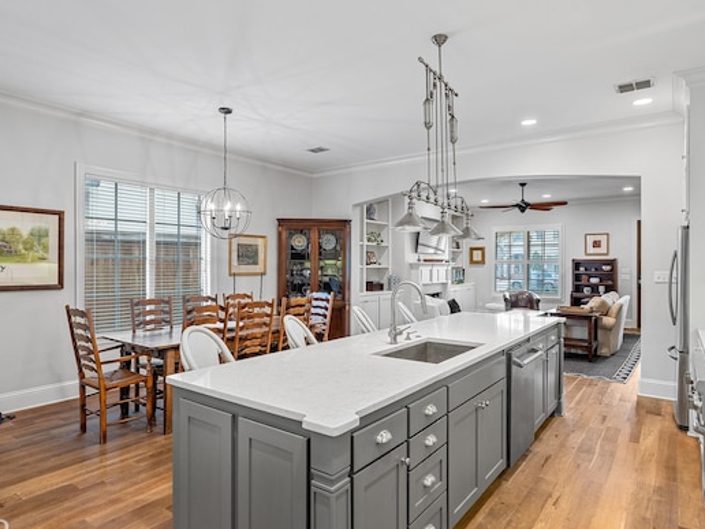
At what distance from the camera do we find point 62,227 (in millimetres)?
4346

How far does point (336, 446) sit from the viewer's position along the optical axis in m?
1.42

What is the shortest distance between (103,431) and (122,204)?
250 centimetres

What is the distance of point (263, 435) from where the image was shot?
160 cm

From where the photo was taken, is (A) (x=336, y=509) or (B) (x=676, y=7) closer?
(A) (x=336, y=509)

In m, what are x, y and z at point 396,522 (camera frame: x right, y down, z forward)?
(0.17, 0.96, 1.70)

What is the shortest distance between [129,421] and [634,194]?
31.7ft

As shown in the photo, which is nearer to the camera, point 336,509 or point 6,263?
point 336,509

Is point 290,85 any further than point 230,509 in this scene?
Yes

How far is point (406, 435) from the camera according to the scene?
5.78 feet

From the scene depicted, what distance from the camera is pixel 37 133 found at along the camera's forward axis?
4.20 metres

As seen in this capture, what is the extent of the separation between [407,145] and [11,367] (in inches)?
185

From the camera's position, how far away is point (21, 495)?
263cm

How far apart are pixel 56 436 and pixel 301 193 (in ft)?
14.9

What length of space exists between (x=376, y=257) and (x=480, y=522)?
211 inches

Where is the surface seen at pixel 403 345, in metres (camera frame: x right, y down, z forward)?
(0.32, 0.50, 2.81)

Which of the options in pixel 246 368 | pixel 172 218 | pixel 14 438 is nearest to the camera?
pixel 246 368

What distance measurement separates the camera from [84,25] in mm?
2776

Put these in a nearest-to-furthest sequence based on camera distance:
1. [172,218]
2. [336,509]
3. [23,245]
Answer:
[336,509] < [23,245] < [172,218]

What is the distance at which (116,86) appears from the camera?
147 inches

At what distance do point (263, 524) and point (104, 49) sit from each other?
3128 mm

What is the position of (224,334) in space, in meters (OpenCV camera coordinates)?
(-1.11, 0.61, 3.96)

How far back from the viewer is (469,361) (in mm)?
2268
